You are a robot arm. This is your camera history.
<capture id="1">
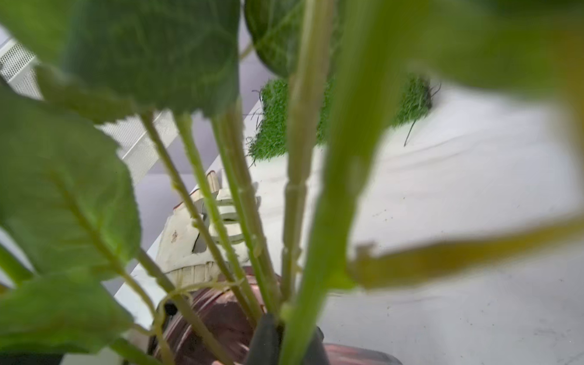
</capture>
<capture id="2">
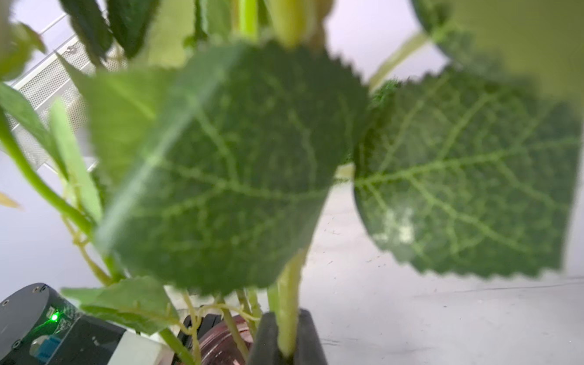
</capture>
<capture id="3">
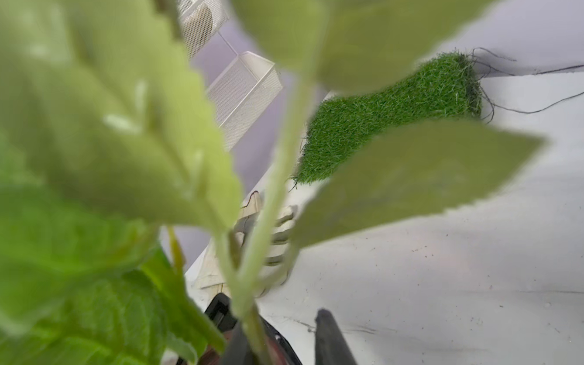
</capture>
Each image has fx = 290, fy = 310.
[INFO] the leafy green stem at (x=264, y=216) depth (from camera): 0.075 m.
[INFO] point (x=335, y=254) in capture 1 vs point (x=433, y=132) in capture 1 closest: Point (x=335, y=254) in capture 1.
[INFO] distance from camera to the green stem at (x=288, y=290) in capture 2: 0.081 m.
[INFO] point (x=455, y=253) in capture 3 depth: 0.338 m.
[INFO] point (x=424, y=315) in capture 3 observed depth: 0.321 m.
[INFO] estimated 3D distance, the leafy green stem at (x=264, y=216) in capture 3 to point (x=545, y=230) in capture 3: 0.339 m.
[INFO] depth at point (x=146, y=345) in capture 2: 0.145 m.
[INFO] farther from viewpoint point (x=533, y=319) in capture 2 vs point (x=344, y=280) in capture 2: Point (x=344, y=280) in capture 2.
